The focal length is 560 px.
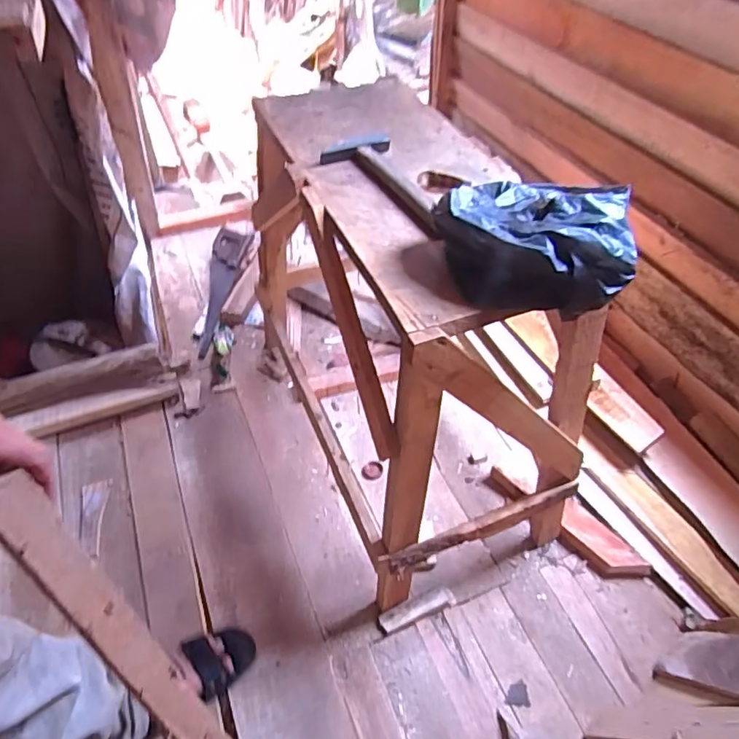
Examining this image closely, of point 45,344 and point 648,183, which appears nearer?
point 648,183

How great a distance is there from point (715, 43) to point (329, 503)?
1.069m

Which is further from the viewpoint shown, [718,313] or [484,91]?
[484,91]

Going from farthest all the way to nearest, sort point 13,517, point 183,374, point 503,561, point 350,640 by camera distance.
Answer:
point 183,374 > point 503,561 > point 350,640 > point 13,517

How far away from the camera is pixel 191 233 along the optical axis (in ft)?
5.871

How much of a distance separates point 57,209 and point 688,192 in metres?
1.615

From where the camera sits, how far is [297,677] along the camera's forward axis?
0.936 m

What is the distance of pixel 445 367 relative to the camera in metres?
0.630

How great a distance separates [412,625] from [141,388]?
2.649 feet

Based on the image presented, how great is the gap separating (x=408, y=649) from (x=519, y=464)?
42.3 cm

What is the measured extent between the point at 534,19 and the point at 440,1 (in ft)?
1.236

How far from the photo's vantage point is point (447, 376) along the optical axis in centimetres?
64.6

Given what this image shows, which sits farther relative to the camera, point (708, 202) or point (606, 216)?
point (708, 202)

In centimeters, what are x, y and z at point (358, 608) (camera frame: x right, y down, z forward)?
(-1.9, 43.3, 101.5)

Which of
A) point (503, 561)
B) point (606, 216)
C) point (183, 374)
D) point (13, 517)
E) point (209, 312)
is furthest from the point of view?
point (209, 312)

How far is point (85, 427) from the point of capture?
1.257 metres

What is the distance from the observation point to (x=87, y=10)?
1.393 metres

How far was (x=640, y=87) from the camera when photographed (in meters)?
1.086

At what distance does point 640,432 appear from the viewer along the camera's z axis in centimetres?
111.6

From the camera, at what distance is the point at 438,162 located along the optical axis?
0.851 metres

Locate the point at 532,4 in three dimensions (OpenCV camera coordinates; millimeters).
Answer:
(377, -844, 1294)

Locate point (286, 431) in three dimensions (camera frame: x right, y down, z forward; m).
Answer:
(-0.187, 0.141, 1.266)

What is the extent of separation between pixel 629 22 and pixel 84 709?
1440 millimetres
